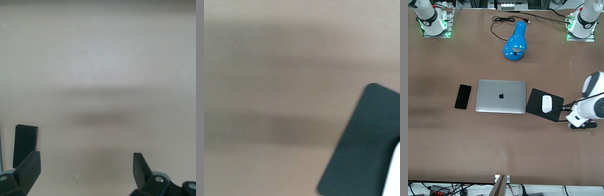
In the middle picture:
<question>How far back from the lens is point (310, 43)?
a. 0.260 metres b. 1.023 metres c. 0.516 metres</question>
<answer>a</answer>
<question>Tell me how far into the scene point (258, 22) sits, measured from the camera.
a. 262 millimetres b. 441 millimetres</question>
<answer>a</answer>
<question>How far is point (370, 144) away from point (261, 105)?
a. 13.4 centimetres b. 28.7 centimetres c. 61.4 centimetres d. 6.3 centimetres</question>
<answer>a</answer>
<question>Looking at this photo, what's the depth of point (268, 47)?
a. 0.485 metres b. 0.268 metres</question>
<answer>b</answer>
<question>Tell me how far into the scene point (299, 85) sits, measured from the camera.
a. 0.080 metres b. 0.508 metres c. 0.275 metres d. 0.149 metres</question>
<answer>c</answer>
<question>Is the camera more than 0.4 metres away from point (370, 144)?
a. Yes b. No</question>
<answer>b</answer>
